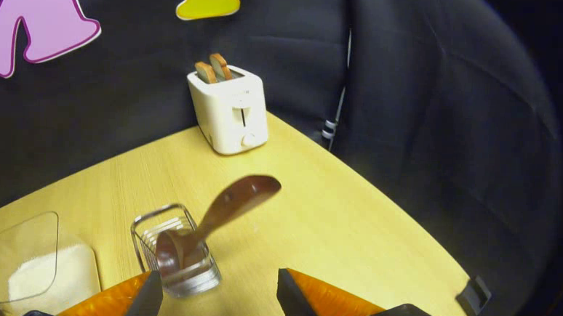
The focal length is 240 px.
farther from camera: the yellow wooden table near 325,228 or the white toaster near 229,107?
white toaster
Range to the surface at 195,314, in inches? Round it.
9
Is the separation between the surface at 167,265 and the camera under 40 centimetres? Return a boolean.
True
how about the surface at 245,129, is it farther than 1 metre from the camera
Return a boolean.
False
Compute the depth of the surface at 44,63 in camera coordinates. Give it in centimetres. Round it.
22
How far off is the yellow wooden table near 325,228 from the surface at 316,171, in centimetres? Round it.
14
